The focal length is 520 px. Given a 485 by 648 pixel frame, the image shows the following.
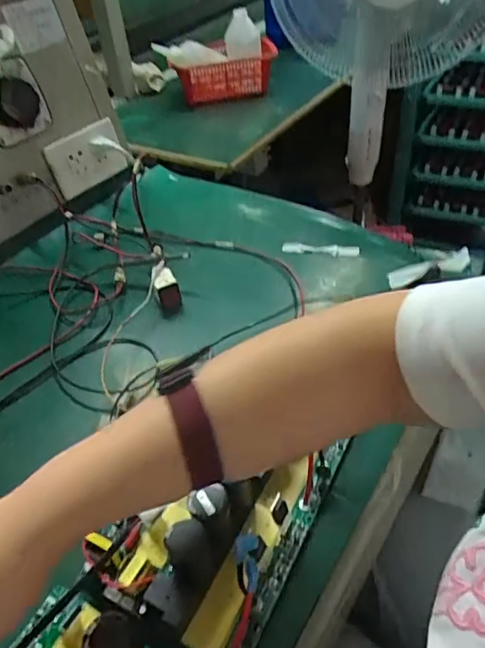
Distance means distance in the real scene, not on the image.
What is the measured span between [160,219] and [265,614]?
0.575 metres

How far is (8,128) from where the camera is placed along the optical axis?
2.056 ft

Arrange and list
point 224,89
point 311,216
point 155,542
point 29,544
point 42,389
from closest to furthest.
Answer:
point 29,544, point 155,542, point 42,389, point 311,216, point 224,89

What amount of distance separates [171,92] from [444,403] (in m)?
0.939

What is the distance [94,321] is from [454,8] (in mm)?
1069

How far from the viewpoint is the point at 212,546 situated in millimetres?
370

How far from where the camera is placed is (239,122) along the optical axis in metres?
1.028

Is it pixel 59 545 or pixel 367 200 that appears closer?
pixel 59 545

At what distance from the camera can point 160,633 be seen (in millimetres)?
353

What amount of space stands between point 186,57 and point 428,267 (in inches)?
24.25

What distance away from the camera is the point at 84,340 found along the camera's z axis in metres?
0.570

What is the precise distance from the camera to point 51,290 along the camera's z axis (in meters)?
0.624

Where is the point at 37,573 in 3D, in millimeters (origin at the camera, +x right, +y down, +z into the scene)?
(-109, 132, 276)

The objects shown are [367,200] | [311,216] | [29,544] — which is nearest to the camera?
[29,544]

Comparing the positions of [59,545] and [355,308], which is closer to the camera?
[59,545]

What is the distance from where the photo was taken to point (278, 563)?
0.385 metres

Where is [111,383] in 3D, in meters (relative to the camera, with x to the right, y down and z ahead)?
(-0.140, 0.064, 0.558)

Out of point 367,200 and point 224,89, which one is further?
point 367,200

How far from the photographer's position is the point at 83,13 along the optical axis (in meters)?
0.961

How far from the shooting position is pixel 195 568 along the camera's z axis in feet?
1.203

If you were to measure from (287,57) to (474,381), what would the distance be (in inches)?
32.18

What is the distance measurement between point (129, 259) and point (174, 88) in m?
0.563

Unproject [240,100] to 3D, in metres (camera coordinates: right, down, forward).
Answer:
(-0.004, -0.418, 0.974)
